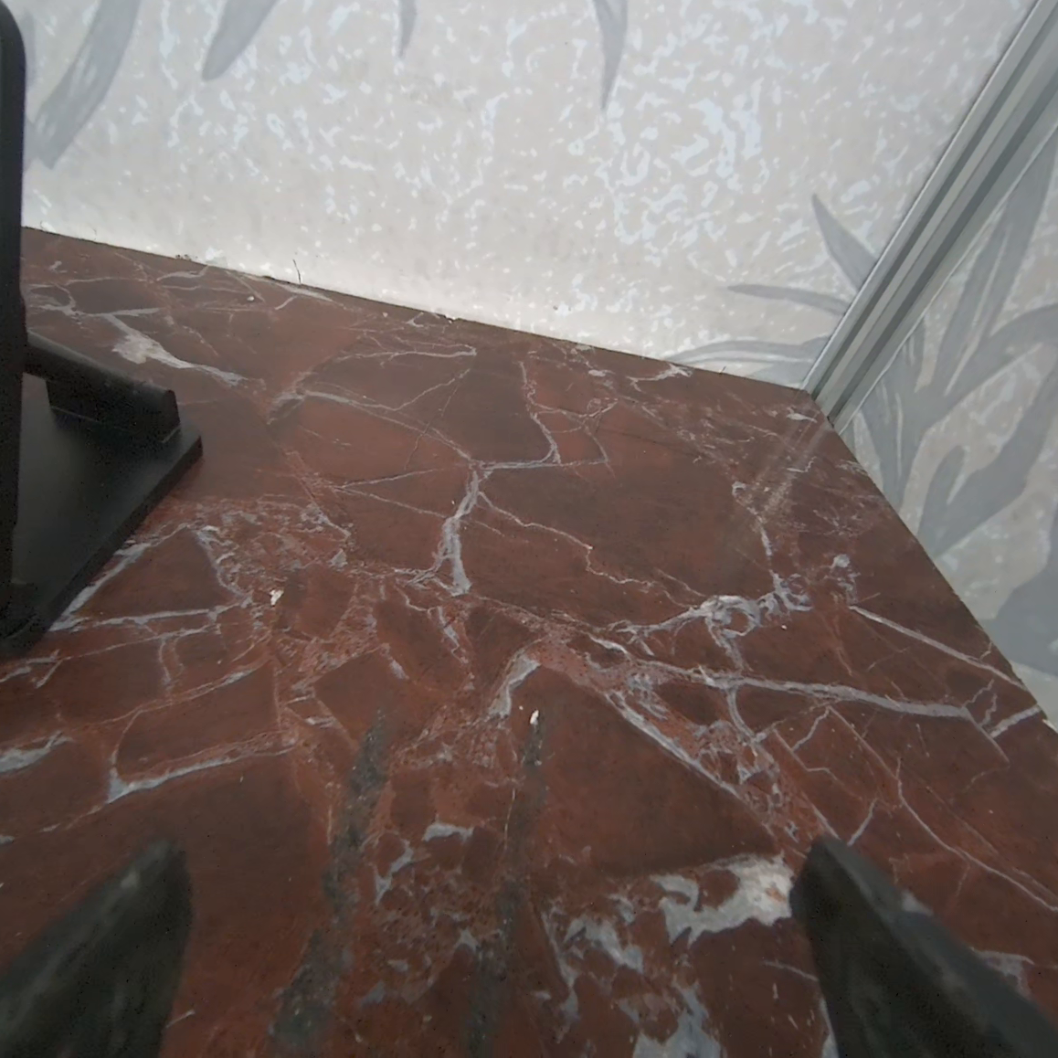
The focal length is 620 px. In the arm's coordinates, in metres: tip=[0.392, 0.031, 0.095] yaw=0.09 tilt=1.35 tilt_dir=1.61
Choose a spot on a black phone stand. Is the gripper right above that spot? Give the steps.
Black phone stand: at (110, 447)
Spot straight below the gripper: (409, 1027)
Gap right in the image ~ -0.136 m
Gap up in the image ~ 0.168 m
Image right, in the arm's axes = (cos(yaw), sin(yaw)) = (cos(0.09), sin(0.09)) = (0.996, 0.090)
Image up, in the arm's axes = (-sin(yaw), cos(yaw)) = (-0.090, 0.996)
Move = gap right * image right + gap up * image up = -0.136 * (0.996, 0.090) + 0.168 * (-0.090, 0.996) = (-0.151, 0.155) m
New position = tip + move = (0.392, 0.031) + (-0.151, 0.155) = (0.241, 0.186) m
Length of the move = sqrt((-0.151)**2 + 0.155**2) = 0.216 m
Lined up (within 0.02 m)? 0.216 >= 0.02, so no
